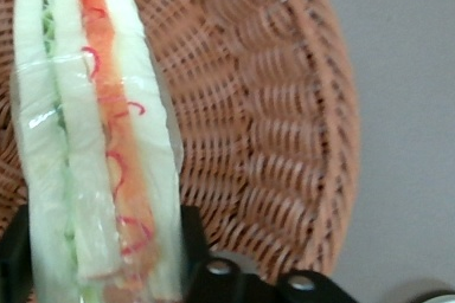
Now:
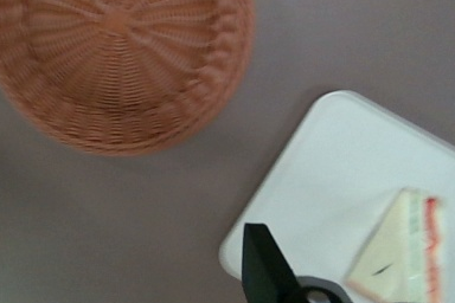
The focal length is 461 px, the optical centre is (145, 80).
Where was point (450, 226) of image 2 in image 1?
out of view
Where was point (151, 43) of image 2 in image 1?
hidden
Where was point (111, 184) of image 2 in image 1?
out of view
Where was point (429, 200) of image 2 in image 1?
out of view
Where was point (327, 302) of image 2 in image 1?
on the gripper
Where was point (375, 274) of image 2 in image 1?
out of view
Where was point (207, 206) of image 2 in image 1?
out of view
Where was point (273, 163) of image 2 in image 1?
out of view
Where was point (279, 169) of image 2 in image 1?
out of view
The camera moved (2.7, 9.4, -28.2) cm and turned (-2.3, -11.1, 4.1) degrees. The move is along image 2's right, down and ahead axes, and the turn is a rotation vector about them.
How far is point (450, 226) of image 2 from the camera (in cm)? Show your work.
Same point in image 1: out of view, so can't triangulate
Estimated depth ≈ 54.5 cm
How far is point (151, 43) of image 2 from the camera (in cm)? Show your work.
Same point in image 1: hidden, so can't triangulate
Estimated depth ≈ 53.0 cm
